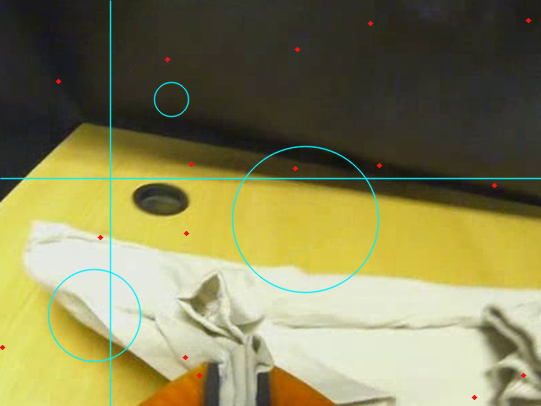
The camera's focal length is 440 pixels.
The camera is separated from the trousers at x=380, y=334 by 29.8 cm.
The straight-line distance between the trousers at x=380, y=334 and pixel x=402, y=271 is 11.7 cm.
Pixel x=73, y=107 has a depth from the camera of 43.0 cm.
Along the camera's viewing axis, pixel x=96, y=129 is 51.8 cm out.
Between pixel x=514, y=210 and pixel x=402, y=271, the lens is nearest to pixel x=402, y=271.
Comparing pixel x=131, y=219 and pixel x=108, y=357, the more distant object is pixel x=131, y=219.
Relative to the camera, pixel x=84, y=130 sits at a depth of 51.0 cm.
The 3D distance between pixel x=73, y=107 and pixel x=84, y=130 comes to 8.4 cm.
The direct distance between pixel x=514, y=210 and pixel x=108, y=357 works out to 52.4 cm.
